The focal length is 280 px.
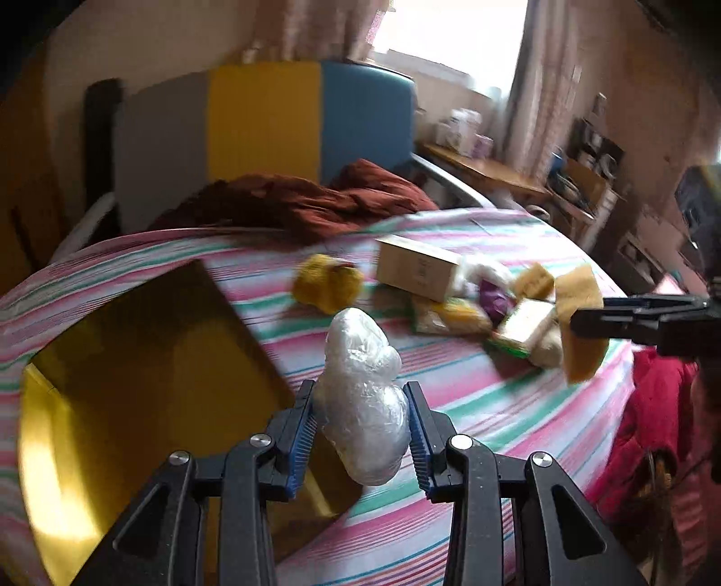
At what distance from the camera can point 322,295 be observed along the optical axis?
0.895 ft

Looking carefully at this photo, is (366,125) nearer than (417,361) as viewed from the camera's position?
No

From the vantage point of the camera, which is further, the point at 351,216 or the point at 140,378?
the point at 351,216

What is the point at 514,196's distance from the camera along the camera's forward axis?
3.331 feet

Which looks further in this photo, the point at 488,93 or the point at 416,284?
the point at 488,93

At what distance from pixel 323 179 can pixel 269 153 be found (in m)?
0.21

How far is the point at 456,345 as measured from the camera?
0.28 meters

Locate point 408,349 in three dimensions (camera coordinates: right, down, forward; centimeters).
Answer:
(4.9, 3.3, 26.9)

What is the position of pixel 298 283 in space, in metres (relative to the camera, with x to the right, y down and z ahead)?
(-0.061, -0.032, 0.276)

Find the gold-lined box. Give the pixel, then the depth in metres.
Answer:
(135,361), 0.211 metres

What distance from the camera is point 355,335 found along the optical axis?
104 millimetres

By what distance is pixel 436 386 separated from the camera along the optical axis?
0.24 metres

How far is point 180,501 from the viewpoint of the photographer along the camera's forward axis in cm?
4.5

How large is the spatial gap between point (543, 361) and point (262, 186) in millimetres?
438

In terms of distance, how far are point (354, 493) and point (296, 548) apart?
2.35 inches

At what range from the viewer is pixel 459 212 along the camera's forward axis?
1.696ft

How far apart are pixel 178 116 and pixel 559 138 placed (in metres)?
1.93

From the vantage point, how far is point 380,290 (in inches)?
12.93
